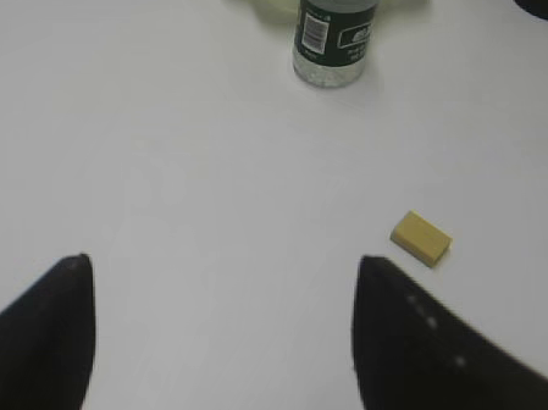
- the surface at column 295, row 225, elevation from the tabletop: 0 mm.
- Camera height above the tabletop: 338 mm.
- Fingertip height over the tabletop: 225 mm.
